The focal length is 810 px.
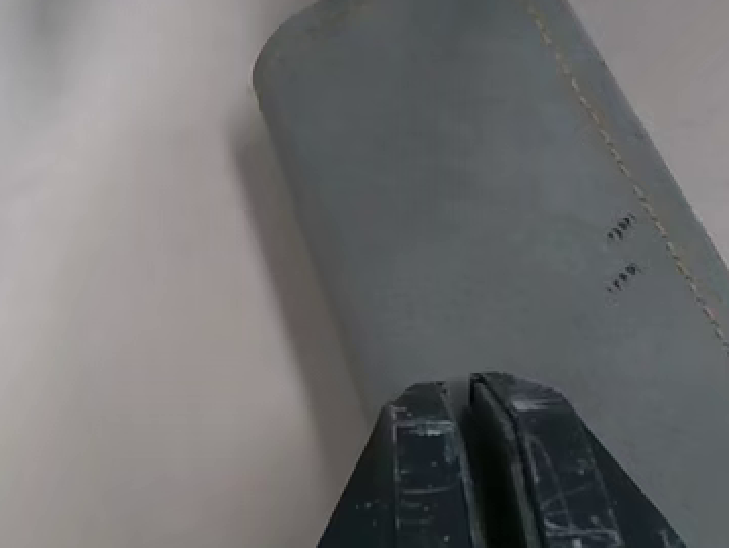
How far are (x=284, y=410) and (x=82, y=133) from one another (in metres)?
0.09

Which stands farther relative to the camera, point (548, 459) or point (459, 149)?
point (459, 149)

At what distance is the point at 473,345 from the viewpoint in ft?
0.39

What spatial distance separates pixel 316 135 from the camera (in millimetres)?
139

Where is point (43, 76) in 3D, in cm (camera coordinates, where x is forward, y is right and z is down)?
(19.8, -7.8, -4.8)

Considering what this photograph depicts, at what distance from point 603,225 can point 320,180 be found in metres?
0.05

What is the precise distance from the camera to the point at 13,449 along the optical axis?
16.5cm

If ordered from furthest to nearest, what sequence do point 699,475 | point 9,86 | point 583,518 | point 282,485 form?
point 9,86 → point 282,485 → point 699,475 → point 583,518

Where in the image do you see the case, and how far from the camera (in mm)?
[577,269], 116 mm

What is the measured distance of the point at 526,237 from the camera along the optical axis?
120mm

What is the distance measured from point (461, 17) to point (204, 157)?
6.5cm

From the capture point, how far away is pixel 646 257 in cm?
11.4

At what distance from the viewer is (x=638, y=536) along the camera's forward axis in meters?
0.07

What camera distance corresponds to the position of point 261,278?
0.16m

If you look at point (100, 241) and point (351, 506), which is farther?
point (100, 241)

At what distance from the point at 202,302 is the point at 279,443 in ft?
0.11

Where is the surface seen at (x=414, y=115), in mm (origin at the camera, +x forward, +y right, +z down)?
(134, 8, -26)

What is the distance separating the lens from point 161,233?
171 mm
